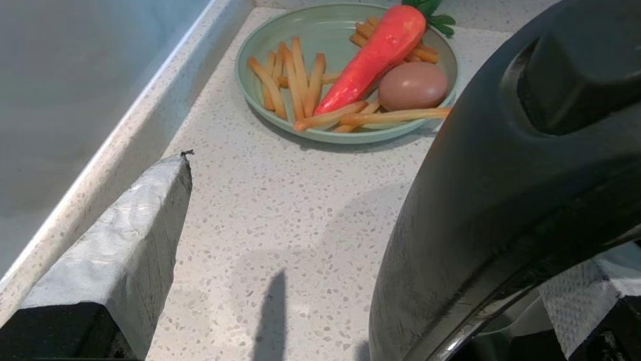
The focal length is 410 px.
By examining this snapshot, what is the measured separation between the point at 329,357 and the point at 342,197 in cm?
11.6

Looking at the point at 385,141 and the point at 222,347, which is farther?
the point at 385,141

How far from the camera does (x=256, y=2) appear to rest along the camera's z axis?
0.486 m

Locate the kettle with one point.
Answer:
[539, 162]

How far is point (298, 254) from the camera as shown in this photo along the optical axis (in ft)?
0.906

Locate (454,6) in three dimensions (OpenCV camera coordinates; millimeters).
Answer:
(144, -186, 444)

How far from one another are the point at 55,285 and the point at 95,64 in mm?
226

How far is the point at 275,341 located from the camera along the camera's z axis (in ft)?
0.779

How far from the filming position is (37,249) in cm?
22.6

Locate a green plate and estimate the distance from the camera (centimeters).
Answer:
(341, 36), 43.1 centimeters

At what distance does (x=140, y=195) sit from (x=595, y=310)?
0.111 m

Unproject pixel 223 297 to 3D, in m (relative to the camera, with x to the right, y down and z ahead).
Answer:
(-0.061, 0.074, 0.254)

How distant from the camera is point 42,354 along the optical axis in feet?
0.222

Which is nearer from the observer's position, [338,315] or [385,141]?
[338,315]

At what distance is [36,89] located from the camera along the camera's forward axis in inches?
8.64

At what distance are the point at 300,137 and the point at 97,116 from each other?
0.502 feet

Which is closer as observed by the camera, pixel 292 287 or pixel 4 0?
pixel 4 0

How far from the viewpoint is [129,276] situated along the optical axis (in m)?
0.087

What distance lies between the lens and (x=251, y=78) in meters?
0.381
